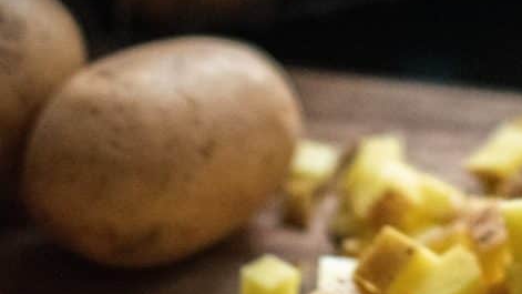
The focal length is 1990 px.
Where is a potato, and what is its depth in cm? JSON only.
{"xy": [159, 149], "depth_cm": 56.4}
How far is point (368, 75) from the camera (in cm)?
70.0
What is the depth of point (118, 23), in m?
0.702
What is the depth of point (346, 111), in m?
0.672
